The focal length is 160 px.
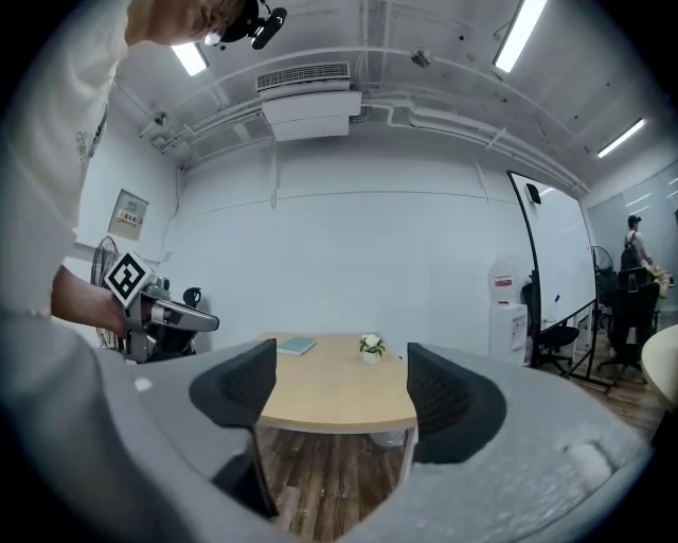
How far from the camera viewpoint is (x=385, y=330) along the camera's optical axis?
1.328 meters

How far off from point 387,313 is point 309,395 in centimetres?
102.8

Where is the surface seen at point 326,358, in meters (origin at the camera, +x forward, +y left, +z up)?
(0.787, 0.068, -0.476)

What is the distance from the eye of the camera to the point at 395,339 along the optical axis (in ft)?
4.300

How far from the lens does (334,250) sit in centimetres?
145.6

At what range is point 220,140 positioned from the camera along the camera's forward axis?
5.024 ft

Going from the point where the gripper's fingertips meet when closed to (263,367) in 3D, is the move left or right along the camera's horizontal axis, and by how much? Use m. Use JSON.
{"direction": "left", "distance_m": 0.034}

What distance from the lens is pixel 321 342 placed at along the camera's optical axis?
109.0 centimetres

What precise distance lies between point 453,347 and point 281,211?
218.6 centimetres

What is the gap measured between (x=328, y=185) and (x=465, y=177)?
1.683 metres

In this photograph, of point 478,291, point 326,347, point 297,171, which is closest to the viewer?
point 326,347

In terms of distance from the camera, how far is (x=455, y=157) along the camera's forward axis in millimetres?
1565

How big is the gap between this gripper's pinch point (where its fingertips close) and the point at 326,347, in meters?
0.981

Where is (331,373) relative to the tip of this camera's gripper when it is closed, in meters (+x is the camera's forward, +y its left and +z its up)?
(0.519, 0.030, -0.401)

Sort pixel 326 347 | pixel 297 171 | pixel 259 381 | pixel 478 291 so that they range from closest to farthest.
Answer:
pixel 259 381, pixel 326 347, pixel 478 291, pixel 297 171

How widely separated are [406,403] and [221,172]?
2806 mm

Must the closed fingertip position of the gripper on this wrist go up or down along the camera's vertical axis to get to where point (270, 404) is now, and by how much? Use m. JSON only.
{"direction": "down", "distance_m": 0.368}

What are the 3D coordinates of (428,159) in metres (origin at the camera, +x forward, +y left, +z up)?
(1.570, -1.073, 1.325)

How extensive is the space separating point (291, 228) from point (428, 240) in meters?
1.337

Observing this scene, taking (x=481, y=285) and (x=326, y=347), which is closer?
(x=326, y=347)

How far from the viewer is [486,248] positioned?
4.533 ft

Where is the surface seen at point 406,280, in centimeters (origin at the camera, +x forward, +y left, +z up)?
(138.3, -60.1, -10.0)

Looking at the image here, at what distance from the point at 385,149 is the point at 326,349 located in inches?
84.15

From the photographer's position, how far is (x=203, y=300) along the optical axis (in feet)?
4.785

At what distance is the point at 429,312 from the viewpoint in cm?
132.9

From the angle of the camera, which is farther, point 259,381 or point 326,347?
point 326,347

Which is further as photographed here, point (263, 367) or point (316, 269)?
point (316, 269)
